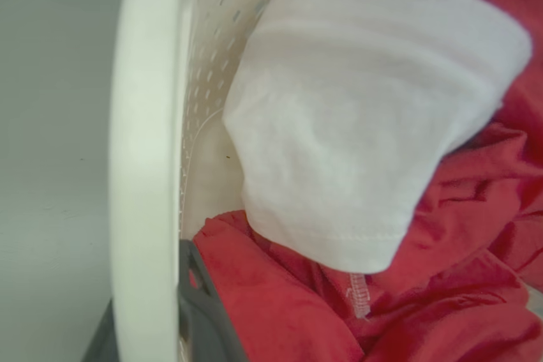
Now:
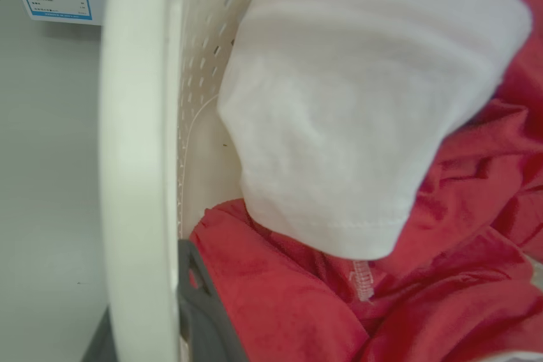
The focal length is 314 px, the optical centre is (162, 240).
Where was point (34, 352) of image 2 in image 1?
[78, 146]
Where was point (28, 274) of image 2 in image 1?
[75, 103]
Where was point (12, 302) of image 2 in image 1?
[66, 118]
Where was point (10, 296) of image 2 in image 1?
[65, 114]
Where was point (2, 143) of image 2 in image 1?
[61, 30]
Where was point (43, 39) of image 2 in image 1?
out of view
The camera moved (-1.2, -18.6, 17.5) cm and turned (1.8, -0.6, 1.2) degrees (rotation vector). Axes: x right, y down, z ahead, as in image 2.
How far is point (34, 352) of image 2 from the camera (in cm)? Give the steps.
Match in image 1: (78, 146)
Lens distortion: small
Corrected for the turn = (78, 146) rotated by (-1.8, 0.6, -1.2) degrees = (80, 159)
Disparity in y = 159 − 352 = -193 px
Pixels from centre = 159 − 240 = -81 px
Depth = (focal length × move down − pixels from centre × move ahead) / disparity = (314 × (-18.6) − (-81) × 17.5) / (-193) = (-5840.4 − (-1417.5)) / (-193) = -4422.9 / (-193) = 22.9 cm
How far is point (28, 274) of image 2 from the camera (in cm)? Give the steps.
Match in image 1: (75, 103)
Lens distortion: small
Corrected for the turn = (75, 103) rotated by (-1.8, 0.6, -1.2) degrees = (77, 117)
Disparity in y = 117 − 274 = -157 px
Pixels from centre = 117 − 240 = -123 px
Depth = (focal length × move down − pixels from centre × move ahead) / disparity = (314 × (-18.6) − (-123) × 17.5) / (-157) = (-5840.4 − (-2152.5)) / (-157) = -3687.9 / (-157) = 23.5 cm
